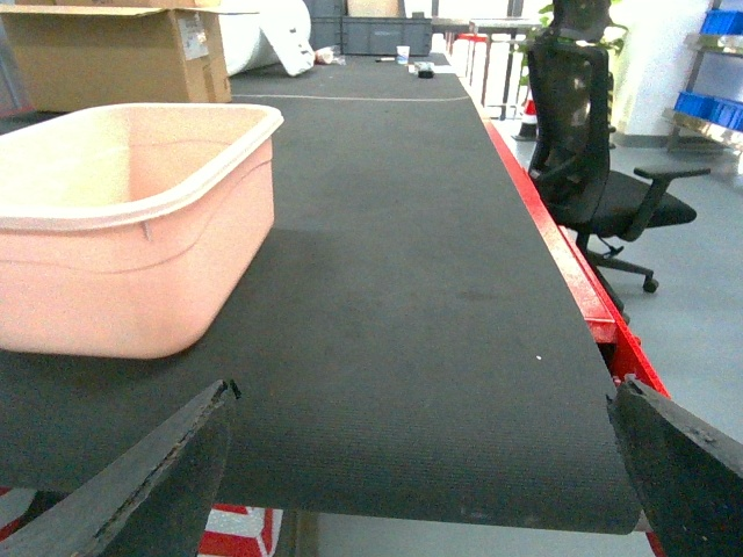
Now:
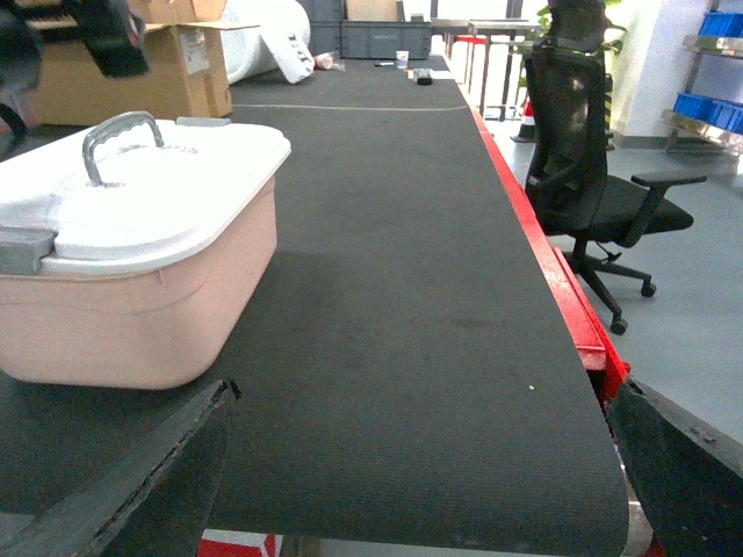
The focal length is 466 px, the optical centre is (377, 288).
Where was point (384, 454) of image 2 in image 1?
[385, 423]
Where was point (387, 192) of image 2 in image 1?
[387, 174]
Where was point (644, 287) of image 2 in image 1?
[646, 282]
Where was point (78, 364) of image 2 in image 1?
[63, 328]
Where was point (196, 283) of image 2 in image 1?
[188, 242]
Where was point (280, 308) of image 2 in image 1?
[277, 281]
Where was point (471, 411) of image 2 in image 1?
[476, 380]
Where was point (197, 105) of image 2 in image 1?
[196, 91]
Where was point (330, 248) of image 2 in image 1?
[329, 226]
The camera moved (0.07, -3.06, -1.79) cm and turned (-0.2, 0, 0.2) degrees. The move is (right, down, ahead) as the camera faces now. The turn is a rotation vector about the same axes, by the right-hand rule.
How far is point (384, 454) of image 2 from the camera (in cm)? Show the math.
In image 1: (385, 423)
Lens distortion: small
Without the rotation = (385, 423) rotated by (0.2, 0, -0.2) degrees = (385, 421)
Disparity in y = 421 - 454 = -33 px
Pixels from centre = 421 - 288 = 133 px
Depth = (focal length * move down - pixels from centre * move ahead) / disparity = (466 * (-3.06) - 133 * (-1.79)) / (-33) = (-1425.96 - (-238.07)) / (-33) = -1187.89 / (-33) = 36.0 cm
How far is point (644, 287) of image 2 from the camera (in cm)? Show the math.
In image 1: (646, 282)
Lens distortion: small
Without the rotation = (646, 282) rotated by (0.2, 0, -0.2) degrees = (646, 279)
Disparity in y = 279 - 287 = -8 px, too small to triangulate
Depth: about 200.2 cm
